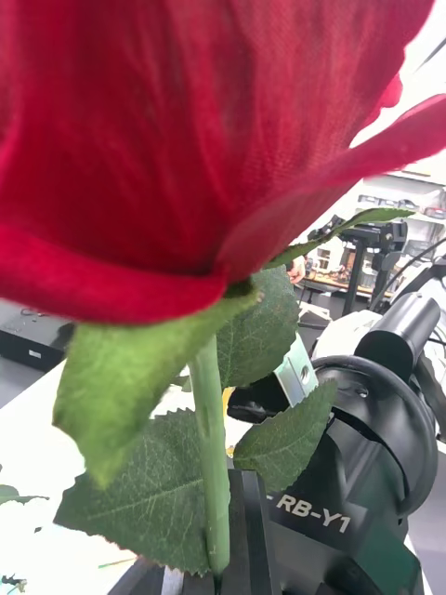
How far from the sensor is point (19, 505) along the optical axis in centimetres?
36.8

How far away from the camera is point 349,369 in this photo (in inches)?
8.52

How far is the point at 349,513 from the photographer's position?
141 mm

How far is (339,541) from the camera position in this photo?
0.435 feet

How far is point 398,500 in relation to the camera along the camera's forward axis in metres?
0.17

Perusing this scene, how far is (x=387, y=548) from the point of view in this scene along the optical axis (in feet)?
0.47

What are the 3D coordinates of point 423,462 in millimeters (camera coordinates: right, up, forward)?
(101, -82, 180)

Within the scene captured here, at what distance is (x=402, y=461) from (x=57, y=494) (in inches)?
20.40

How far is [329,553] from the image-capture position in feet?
0.43

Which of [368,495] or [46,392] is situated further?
[46,392]

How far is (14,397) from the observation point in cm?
188.5

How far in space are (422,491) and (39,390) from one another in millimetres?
745

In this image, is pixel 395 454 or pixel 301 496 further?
pixel 395 454

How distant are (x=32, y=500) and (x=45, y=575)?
68 mm

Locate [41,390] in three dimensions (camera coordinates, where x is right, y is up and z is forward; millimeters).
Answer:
(-369, -192, 744)

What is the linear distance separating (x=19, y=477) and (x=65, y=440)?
97mm

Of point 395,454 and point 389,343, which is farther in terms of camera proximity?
point 389,343

